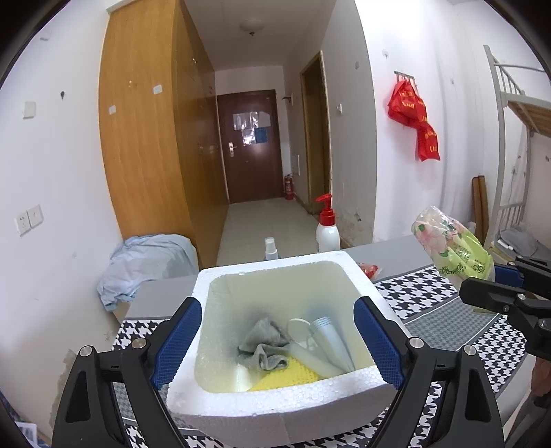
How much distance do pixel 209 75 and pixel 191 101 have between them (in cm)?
147.7

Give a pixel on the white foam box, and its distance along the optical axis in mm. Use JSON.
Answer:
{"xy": [276, 406], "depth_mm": 95}

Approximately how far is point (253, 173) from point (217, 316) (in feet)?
12.187

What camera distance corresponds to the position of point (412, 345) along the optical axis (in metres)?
0.060

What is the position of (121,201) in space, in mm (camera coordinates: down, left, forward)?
(-268, 1085, 1169)

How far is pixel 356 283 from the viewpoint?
0.194m

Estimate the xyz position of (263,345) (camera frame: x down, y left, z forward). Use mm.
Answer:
(119, 15, 219)

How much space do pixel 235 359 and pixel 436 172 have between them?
6.147 ft

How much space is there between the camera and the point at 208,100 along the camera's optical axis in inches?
88.47

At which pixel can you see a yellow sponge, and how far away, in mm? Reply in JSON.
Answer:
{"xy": [289, 377], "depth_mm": 202}

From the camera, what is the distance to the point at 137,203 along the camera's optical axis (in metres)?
1.203

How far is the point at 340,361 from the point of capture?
204 millimetres

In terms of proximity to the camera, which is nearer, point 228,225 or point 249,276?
point 249,276

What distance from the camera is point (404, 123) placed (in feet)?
3.565

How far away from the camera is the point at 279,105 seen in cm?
321.9

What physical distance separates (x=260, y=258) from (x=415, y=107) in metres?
1.836

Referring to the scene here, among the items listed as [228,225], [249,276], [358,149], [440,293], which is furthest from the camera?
[228,225]

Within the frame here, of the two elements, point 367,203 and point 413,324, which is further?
point 367,203

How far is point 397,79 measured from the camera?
3.184 feet

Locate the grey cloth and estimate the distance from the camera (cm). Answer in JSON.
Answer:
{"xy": [263, 346], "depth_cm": 21.8}
